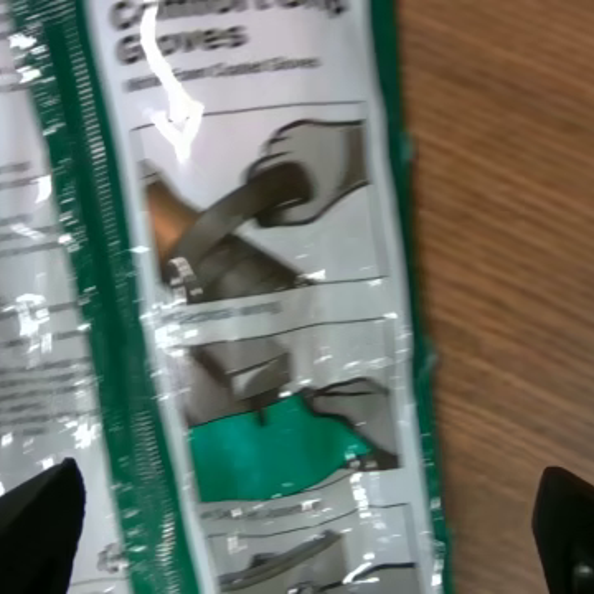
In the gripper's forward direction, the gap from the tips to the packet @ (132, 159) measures 6.2 centimeters.
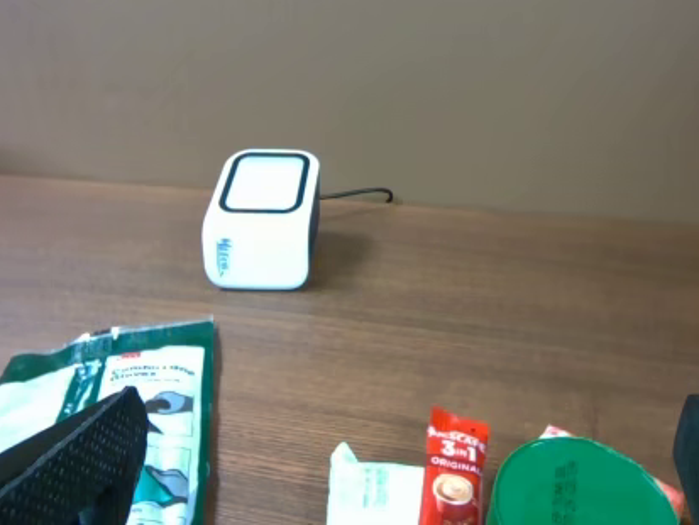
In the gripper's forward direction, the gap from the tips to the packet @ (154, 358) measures 21.5 centimeters.
